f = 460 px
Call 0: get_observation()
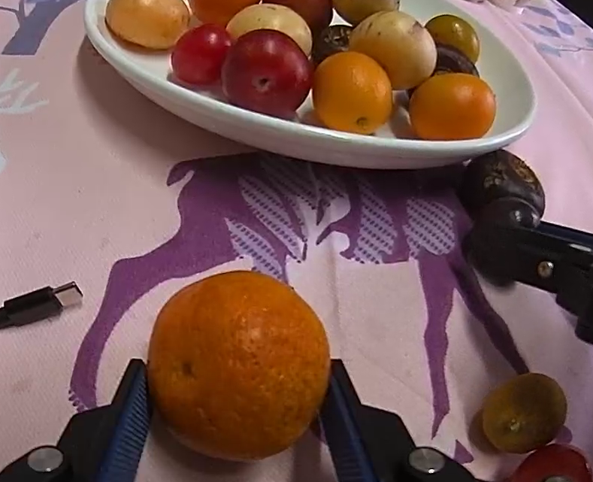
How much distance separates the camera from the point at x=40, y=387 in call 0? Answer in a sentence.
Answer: I'd say 11.6 cm.
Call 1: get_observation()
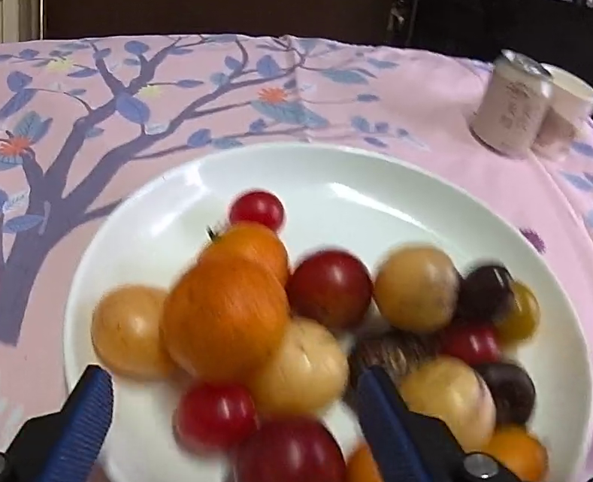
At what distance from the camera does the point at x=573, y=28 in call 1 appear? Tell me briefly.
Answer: 101.2 cm.
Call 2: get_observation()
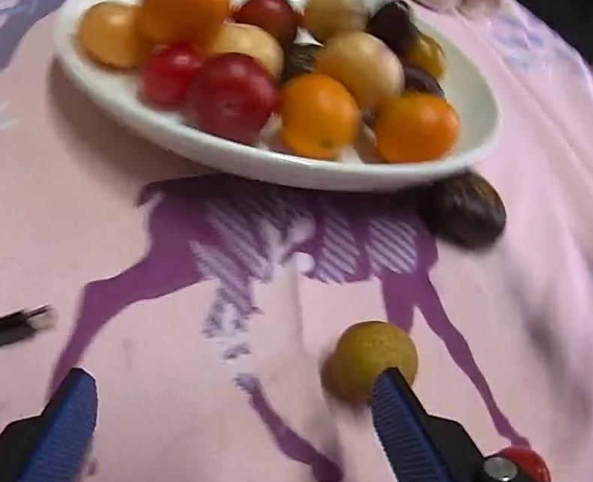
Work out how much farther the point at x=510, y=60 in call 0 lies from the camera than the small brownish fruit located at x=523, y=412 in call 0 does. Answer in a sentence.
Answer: My estimate is 13.3 cm.
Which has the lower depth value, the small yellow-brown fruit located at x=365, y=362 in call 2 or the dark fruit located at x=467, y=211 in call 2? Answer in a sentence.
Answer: The small yellow-brown fruit is closer.
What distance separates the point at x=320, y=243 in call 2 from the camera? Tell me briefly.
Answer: Roughly 19.2 cm from the viewpoint.
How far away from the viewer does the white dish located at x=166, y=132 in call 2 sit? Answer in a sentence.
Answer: Its depth is about 15.8 cm.
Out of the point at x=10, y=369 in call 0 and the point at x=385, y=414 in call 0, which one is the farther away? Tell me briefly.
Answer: The point at x=10, y=369 in call 0, by depth.
